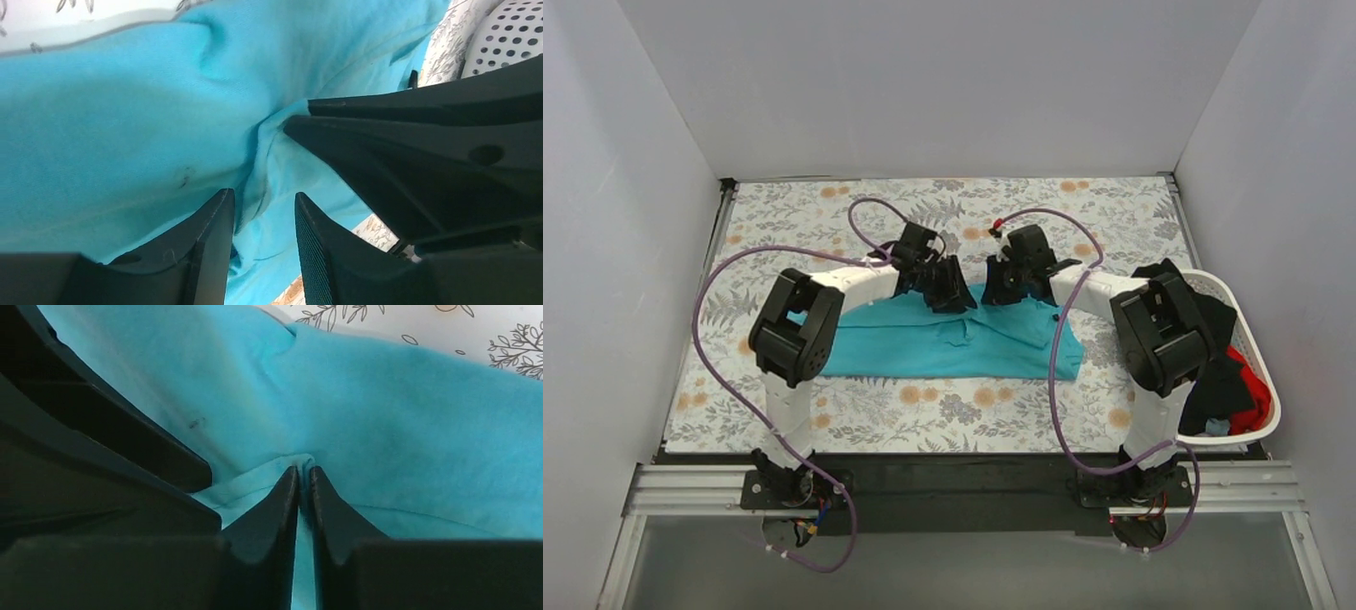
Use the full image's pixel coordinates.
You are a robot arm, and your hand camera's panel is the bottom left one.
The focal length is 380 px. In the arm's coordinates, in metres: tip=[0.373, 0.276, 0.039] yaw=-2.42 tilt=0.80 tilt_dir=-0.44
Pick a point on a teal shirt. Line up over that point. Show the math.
Teal shirt: pixel (432, 432)
Where the gripper would land: (309, 470)
Gap right in the image ~ 0.046 m
Gap up in the image ~ 0.018 m
Image right, in the arm's axes = (cos(yaw), sin(yaw)) = (cos(-2.42), sin(-2.42)) = (-0.751, -0.661)
Image up, in the arm's axes = (-sin(yaw), cos(yaw)) = (0.661, -0.751)
Move = gap right * image right + gap up * image up = 0.046 * (-0.751, -0.661) + 0.018 * (0.661, -0.751) = (-0.023, -0.044) m
Goal = tip + move = (0.373, 0.276) + (-0.023, -0.044) = (0.350, 0.232) m
Length of the move = sqrt((-0.023)**2 + (-0.044)**2) = 0.050 m
Lined up before moving (within 0.02 m)? 0.050 >= 0.02, so no
